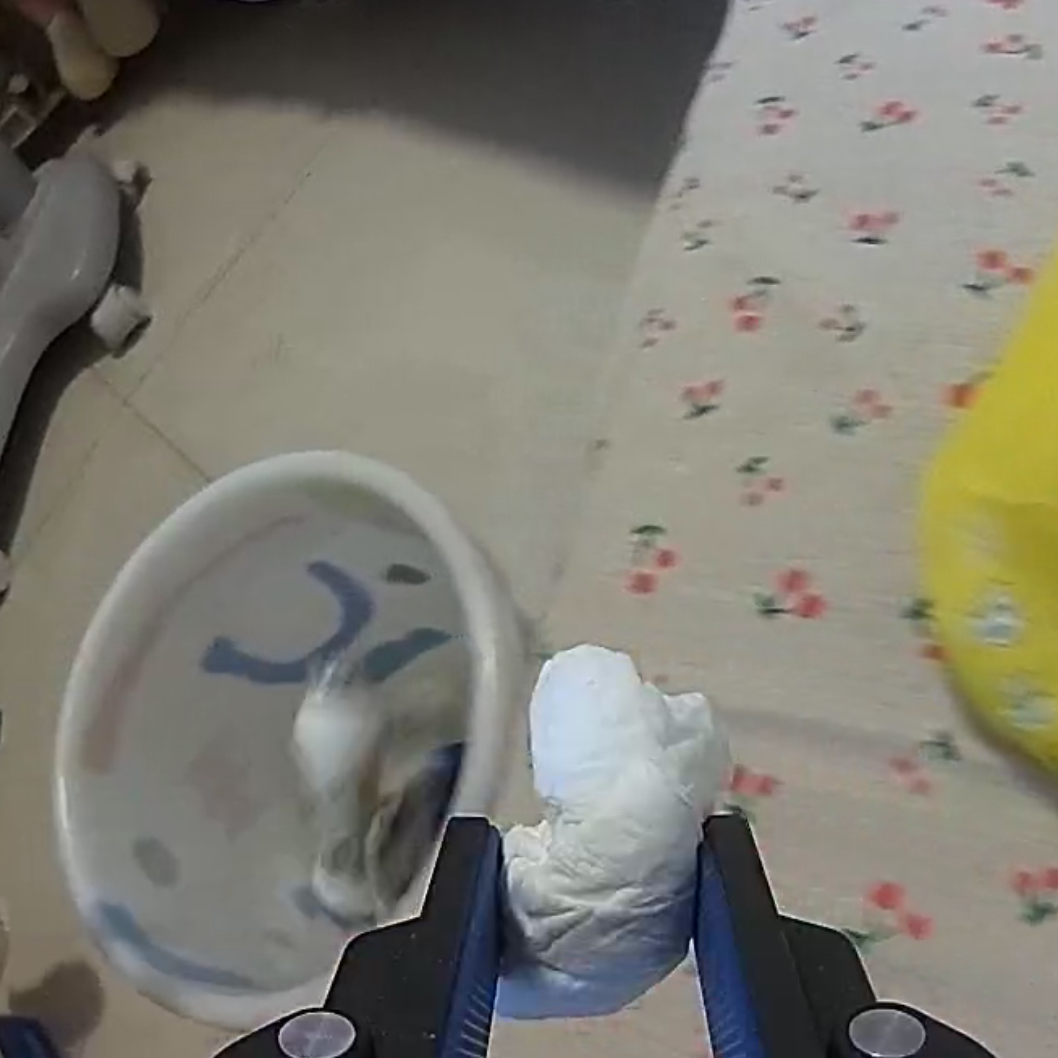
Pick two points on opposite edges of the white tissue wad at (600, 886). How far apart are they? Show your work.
Real span ≈ 4.4 cm
Endpoints: (575, 1017), (641, 678)
Span in the image = √((641 − 575)² + (1017 − 678)²) = 345 px
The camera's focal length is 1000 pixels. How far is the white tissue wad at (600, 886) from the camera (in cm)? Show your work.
Distance from the camera = focal length × real span ÷ span in the image = 1000 × 4.4 ÷ 345 = 12.8 cm
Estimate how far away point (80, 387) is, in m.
1.00
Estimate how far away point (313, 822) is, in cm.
43.5
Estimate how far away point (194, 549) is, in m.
0.34
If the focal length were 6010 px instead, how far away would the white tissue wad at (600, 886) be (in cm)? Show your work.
Distance from the camera = focal length × real span ÷ span in the image = 6010 × 4.4 ÷ 345 = 76.6 cm
